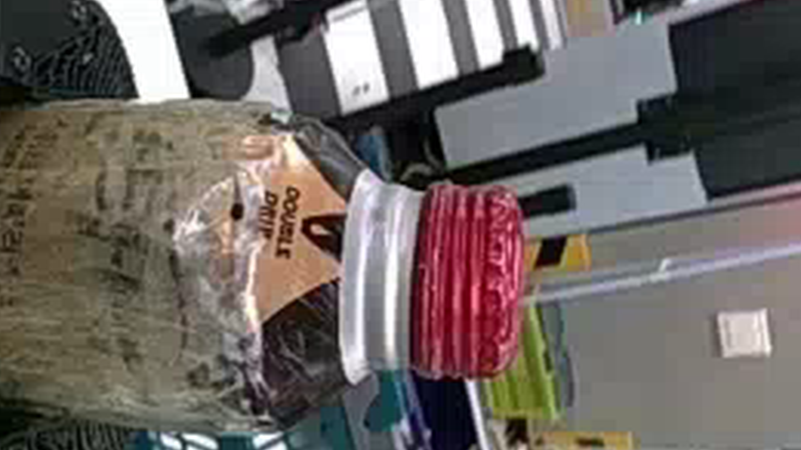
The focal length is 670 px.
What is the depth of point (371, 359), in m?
0.133
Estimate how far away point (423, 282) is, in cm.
12.9
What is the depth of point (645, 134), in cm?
116.2
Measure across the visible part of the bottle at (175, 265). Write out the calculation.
Real size ≈ 6.7 cm
Opposite edges: (175, 103), (175, 429)
Size in pixels = 429 - 103 = 326 px
